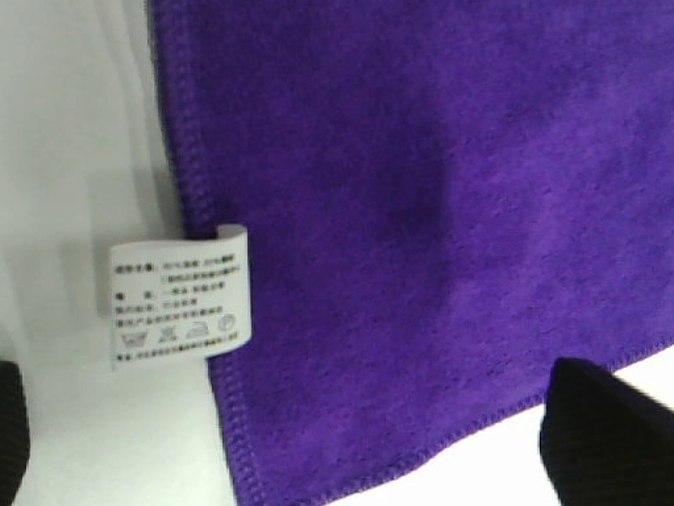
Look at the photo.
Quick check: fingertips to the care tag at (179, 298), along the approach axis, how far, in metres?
0.006 m
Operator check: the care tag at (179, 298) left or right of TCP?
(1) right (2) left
2
